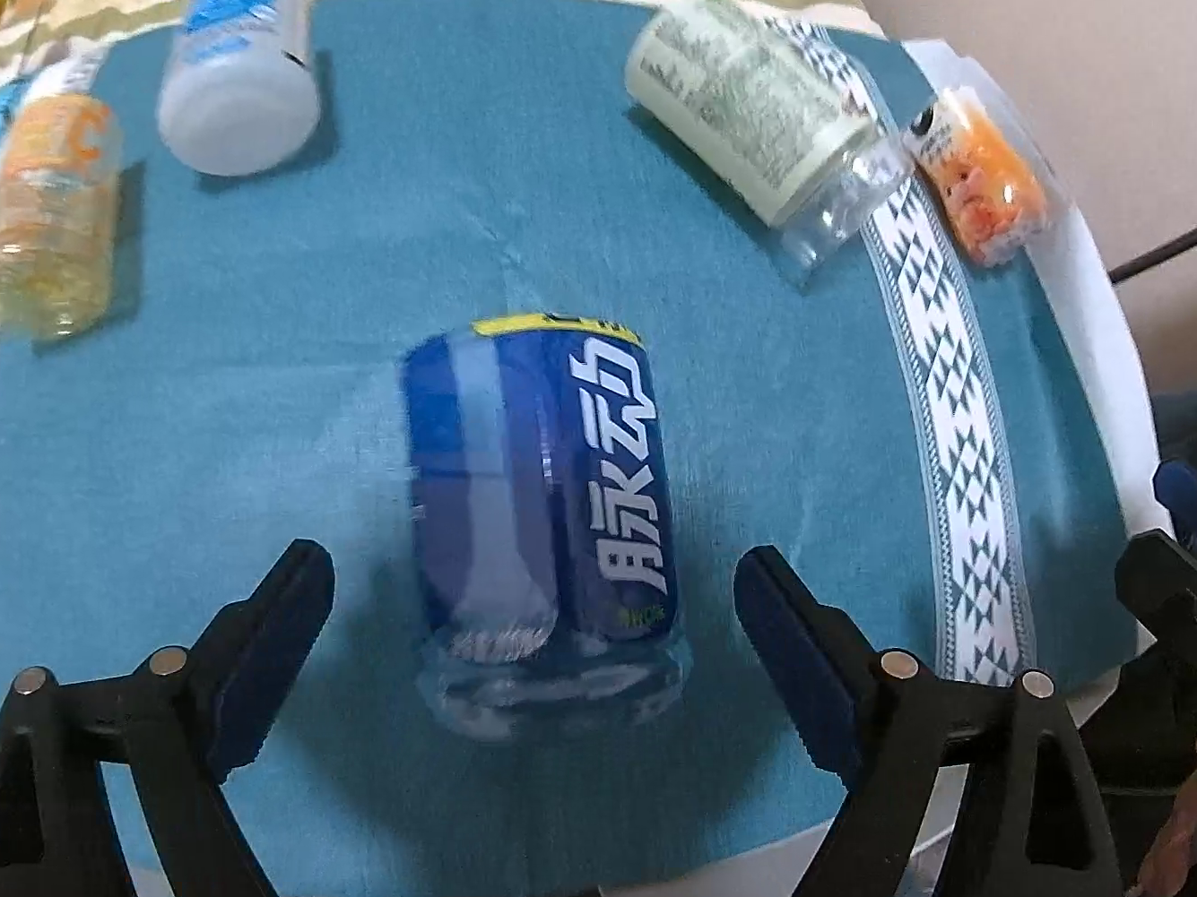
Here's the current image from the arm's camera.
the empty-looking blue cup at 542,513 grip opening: 2.2 inches
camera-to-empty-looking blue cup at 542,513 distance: 4.0 inches
